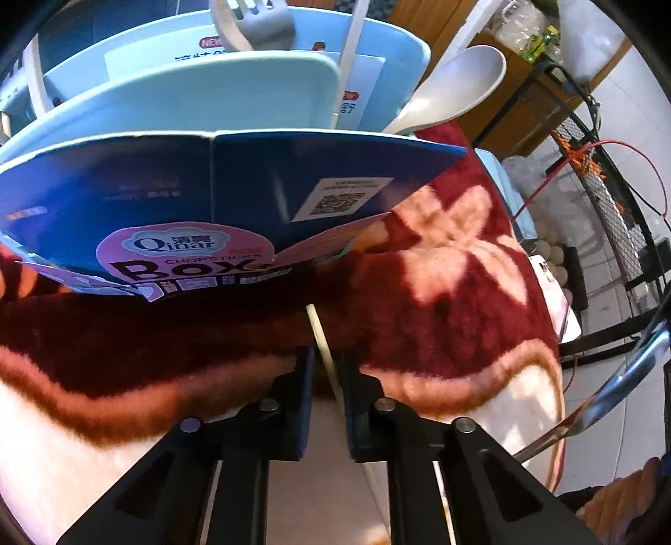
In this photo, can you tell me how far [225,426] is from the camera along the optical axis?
0.07 m

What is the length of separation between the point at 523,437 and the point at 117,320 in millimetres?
287

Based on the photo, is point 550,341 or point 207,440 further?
point 550,341

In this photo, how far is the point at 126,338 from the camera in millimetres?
97

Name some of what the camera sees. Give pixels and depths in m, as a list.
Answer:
- red blanket (440, 293): 0.155 m

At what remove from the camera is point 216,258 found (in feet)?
0.25

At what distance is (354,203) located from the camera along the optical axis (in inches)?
2.56

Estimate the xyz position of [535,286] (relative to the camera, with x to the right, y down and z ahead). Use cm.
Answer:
(20.4, 0.0, 19.8)

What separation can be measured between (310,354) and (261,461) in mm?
56

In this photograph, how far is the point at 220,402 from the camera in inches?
4.01

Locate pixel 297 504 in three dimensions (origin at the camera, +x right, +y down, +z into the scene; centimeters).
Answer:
(-1.6, 10.6, 9.3)

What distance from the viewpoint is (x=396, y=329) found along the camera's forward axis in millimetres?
139

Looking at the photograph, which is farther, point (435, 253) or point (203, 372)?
point (435, 253)

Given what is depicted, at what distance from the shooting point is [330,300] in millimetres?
134

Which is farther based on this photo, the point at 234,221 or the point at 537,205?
the point at 537,205

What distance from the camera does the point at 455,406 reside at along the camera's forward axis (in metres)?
0.13

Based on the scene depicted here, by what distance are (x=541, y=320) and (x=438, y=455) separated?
0.688 feet

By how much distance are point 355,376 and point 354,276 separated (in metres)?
0.06
